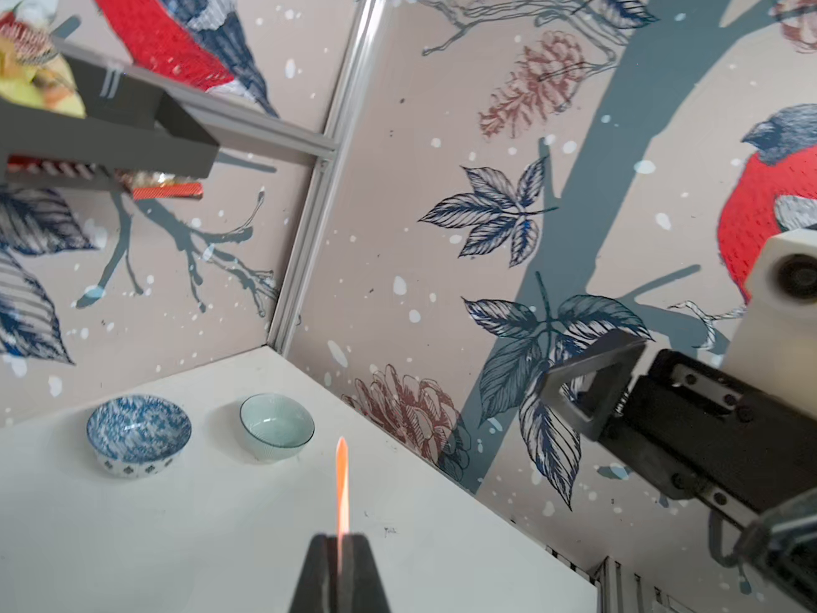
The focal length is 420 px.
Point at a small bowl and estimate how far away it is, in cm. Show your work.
Position in the image: (281, 427)
Endpoints: (244, 430), (313, 420)
Span in pixels = √((313 − 244)² + (430 − 420)²) = 70 px
Physical span ≈ 10.6 cm
Distance = focal length × physical span / span in pixels = 420 × 10.6 / 70 = 63.6 cm
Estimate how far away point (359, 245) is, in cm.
85.3
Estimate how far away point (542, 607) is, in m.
0.56
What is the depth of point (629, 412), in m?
0.26
